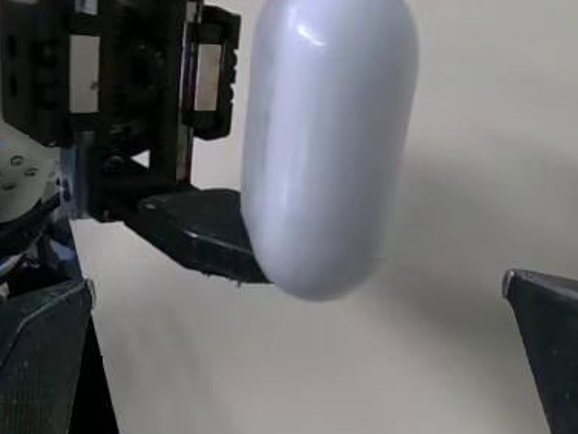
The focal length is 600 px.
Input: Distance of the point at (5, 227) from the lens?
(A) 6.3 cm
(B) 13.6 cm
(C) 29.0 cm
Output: C
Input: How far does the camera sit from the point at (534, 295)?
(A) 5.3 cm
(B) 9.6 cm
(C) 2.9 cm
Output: B
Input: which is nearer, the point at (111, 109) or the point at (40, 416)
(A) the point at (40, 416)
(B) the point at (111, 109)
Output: A
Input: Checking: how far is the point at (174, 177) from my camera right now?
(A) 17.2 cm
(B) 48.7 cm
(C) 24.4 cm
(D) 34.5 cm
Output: A
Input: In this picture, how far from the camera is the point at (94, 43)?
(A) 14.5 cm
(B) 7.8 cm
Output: A
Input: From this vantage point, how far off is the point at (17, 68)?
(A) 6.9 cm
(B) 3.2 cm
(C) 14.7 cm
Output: C
